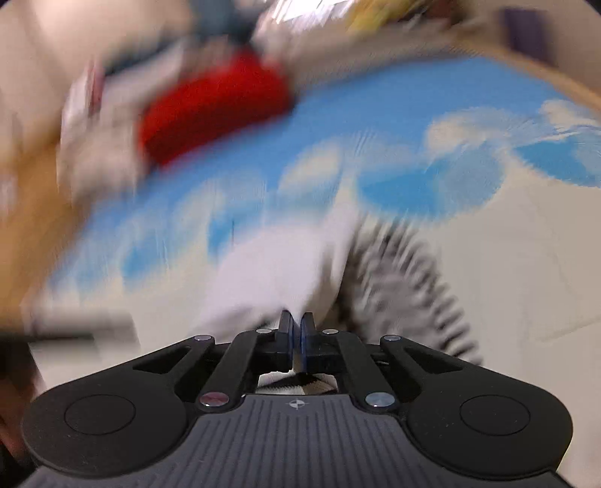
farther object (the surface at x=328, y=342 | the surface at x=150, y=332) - The surface at x=150, y=332
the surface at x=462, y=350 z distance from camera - 8 inches
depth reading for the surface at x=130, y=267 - 22 inches
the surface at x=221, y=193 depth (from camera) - 24 inches
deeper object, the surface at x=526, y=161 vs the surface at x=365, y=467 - The surface at x=526, y=161
